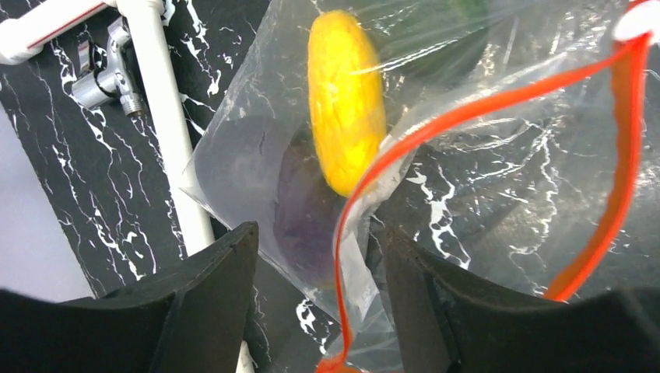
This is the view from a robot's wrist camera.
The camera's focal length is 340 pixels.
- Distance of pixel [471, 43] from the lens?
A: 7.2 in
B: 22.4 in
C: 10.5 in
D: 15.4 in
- A
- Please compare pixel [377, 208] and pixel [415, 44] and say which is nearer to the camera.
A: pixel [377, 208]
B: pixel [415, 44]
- B
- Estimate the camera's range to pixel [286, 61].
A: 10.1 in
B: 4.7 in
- A
